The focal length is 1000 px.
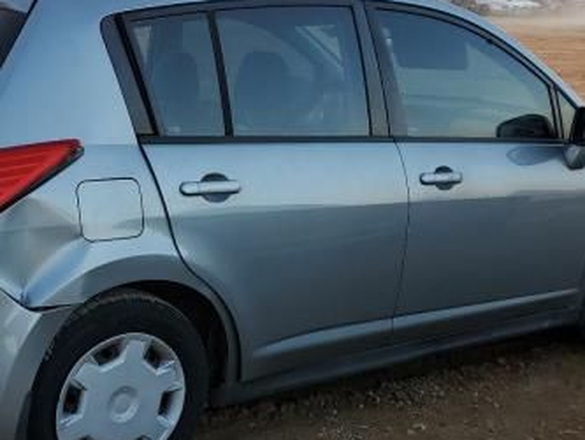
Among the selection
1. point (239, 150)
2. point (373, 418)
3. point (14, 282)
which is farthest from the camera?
point (373, 418)

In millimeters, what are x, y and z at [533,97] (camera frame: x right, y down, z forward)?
(1026, -519, 4394)

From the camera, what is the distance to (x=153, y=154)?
3.14 m

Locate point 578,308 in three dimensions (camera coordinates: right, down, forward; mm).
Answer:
(1331, 416, 4741)

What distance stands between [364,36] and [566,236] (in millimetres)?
1347

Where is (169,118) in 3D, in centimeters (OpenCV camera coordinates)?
(-40, -33, 323)

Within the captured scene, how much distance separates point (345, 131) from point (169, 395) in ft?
3.81

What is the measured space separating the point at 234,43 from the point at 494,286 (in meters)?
1.57

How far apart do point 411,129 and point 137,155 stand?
4.10 feet

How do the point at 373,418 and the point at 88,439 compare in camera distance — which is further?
the point at 373,418

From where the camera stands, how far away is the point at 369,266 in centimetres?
374

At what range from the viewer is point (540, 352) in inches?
192

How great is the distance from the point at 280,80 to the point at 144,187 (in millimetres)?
752

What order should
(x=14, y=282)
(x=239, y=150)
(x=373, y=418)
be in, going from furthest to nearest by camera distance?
(x=373, y=418), (x=239, y=150), (x=14, y=282)

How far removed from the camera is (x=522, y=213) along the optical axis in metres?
4.22

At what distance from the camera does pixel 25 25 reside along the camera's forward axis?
9.96 feet

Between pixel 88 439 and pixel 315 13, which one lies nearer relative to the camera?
pixel 88 439

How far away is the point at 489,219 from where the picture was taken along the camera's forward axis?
409cm

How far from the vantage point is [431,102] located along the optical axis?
4009mm

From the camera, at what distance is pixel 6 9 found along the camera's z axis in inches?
122

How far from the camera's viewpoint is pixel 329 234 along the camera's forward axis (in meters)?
3.57

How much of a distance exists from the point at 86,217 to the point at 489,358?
247 centimetres

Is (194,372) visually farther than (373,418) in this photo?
No
